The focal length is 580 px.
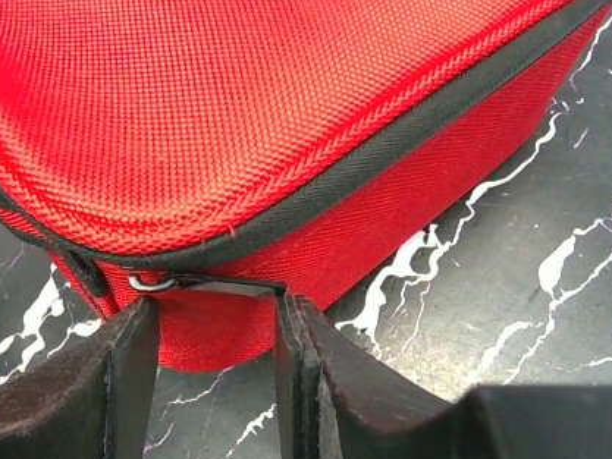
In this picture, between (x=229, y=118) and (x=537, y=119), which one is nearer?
(x=229, y=118)

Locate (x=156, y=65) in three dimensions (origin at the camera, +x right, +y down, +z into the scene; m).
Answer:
(-0.036, -0.039, 0.136)

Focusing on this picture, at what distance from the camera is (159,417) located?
0.254 meters

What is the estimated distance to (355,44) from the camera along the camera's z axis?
13.8 cm

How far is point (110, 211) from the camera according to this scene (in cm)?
11.4

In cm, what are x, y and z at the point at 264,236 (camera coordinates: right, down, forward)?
(-0.9, 0.2, 12.2)

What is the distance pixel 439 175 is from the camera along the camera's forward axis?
0.641 feet

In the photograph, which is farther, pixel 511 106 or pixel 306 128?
pixel 511 106

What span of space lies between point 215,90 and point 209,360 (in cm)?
9.1

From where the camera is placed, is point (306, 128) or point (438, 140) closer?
point (306, 128)

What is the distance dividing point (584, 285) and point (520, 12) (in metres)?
0.142

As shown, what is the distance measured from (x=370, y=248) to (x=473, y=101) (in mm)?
69

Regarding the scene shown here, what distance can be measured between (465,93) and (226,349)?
0.102 m

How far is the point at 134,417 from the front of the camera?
121 millimetres

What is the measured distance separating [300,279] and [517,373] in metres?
0.124

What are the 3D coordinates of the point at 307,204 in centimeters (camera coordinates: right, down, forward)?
(0.0, -0.5, 12.5)

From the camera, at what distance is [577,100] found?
0.277 meters

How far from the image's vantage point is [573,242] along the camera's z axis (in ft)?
0.842

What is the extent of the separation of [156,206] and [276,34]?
54 millimetres

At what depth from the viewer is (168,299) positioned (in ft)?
0.475

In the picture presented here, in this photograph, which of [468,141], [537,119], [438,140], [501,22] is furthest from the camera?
[537,119]

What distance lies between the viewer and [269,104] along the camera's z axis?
12.8 centimetres

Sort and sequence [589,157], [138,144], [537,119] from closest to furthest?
[138,144], [537,119], [589,157]
